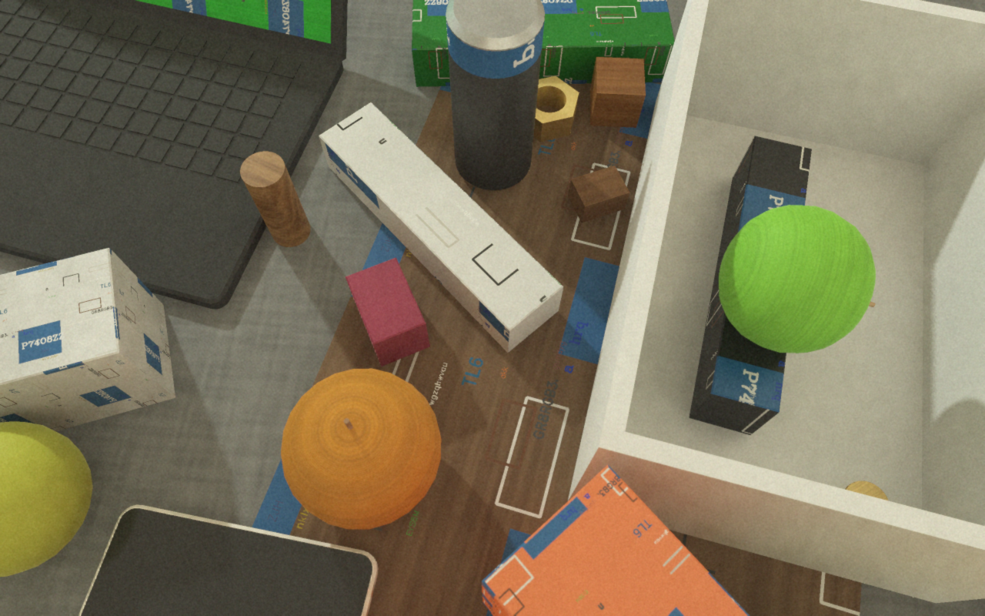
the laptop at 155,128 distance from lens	491 millimetres.
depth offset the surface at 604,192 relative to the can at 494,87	71 millimetres.
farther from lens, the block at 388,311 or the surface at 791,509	The block at 388,311.
